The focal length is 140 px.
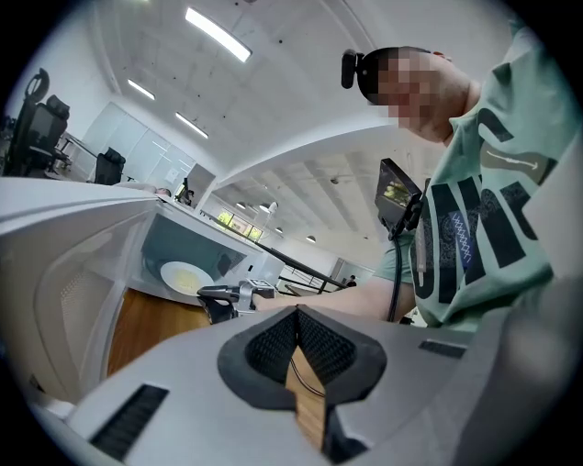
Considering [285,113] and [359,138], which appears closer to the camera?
[359,138]

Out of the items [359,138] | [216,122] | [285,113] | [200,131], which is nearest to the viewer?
[359,138]

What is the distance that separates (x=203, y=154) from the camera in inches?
160.96

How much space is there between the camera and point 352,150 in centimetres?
115.5

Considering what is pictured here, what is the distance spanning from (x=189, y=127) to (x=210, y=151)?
44.80 inches

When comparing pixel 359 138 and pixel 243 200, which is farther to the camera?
pixel 243 200

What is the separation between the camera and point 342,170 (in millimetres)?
3414

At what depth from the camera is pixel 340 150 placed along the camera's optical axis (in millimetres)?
1218

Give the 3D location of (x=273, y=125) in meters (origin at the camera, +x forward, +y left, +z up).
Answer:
(2.952, 0.454, 2.674)

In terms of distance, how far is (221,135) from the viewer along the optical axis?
4038 millimetres

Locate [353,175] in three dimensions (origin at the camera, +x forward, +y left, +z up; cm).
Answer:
(306.0, -149.5, 138.8)

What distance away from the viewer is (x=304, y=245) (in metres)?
7.651

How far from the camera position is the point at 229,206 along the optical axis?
700.4 cm

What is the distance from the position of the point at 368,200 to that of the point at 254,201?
5.584 m

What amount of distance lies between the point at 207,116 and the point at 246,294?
5571mm

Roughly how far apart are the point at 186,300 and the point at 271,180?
5823 mm

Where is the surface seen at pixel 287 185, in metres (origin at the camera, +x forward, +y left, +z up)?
(5.330, 0.145, 1.863)

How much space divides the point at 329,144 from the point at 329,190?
3651 millimetres

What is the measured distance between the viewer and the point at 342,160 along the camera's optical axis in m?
3.102

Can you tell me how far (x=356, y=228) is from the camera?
6.453m

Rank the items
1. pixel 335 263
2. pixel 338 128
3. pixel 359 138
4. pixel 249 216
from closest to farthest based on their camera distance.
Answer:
pixel 359 138, pixel 338 128, pixel 335 263, pixel 249 216

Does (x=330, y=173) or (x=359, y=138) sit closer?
(x=359, y=138)

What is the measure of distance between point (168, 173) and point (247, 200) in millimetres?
4091
